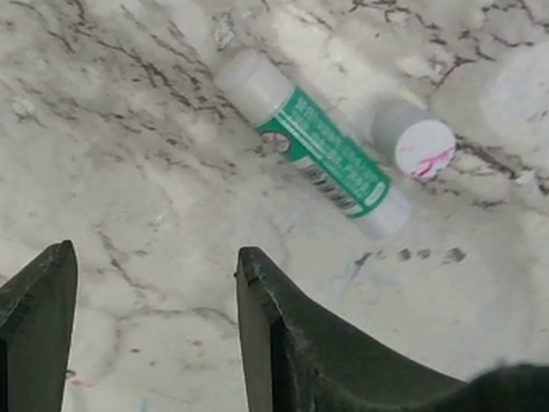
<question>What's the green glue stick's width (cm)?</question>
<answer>1.8 centimeters.</answer>
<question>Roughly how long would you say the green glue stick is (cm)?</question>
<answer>8.1 centimeters.</answer>
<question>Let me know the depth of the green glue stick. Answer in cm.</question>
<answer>19.1 centimeters.</answer>
